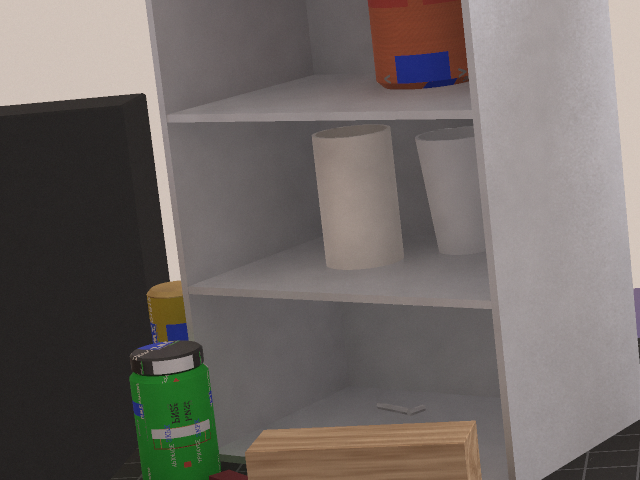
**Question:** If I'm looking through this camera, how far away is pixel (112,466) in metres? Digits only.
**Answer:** 3.56

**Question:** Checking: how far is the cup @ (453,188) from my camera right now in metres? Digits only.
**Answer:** 1.77

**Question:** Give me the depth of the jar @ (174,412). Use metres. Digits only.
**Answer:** 1.72

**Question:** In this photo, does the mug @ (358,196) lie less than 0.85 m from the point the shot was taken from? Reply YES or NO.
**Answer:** NO

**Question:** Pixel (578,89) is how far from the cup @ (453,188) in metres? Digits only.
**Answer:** 0.14

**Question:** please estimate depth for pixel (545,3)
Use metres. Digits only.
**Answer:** 1.65

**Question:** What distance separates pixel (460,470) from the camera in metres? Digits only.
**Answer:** 1.57

